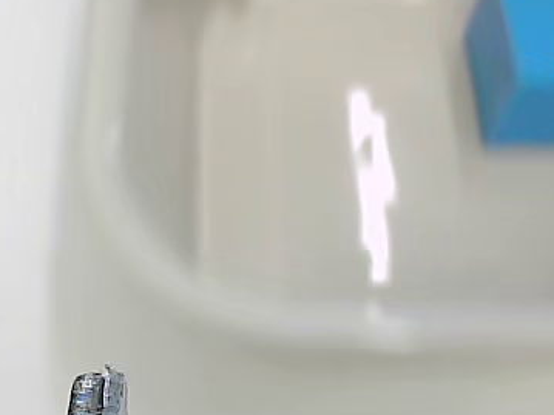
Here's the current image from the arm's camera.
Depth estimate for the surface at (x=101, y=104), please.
25.2 centimeters.
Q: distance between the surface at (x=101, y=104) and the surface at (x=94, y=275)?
8.5 centimeters.
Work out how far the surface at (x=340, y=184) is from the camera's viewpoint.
34.0 centimeters.
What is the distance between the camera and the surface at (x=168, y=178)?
32.5 centimeters.
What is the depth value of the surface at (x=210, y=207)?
33.3 centimeters.
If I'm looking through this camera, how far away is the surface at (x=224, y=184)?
33.7 centimeters.
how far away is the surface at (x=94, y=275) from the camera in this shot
32.2 centimeters.
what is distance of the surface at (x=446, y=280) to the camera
32.8 centimeters.
